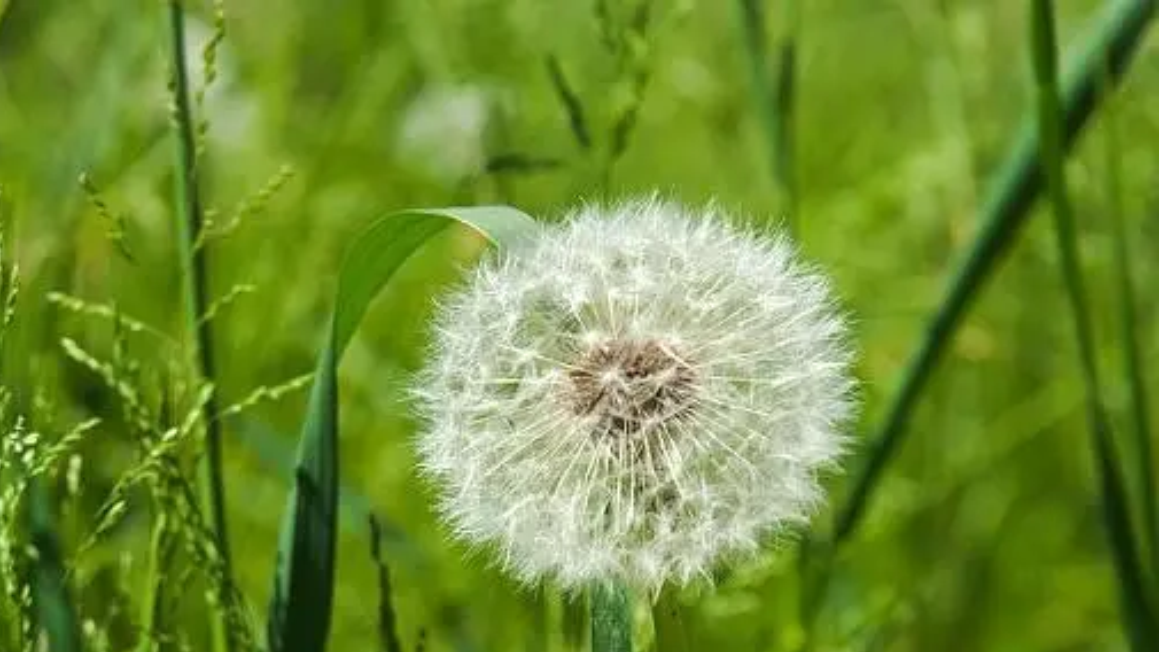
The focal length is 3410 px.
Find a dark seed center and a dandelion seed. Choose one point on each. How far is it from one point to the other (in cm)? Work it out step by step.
Dark seed center: at (629, 386), depth ≈ 36.5 cm
Dandelion seed: at (634, 398), depth ≈ 36.5 cm
Difference in the image plane ≈ 0.1 cm
Depth difference = 36.5 - 36.5 = 0.0 cm
Distance = √(difference in the image plane² + depth difference²) = √(0.1² + 0.0²) = 0.1 cm
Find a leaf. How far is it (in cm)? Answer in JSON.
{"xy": [320, 503], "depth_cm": 40.4}
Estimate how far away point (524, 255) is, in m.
0.374
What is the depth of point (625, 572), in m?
0.358
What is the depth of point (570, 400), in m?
0.367
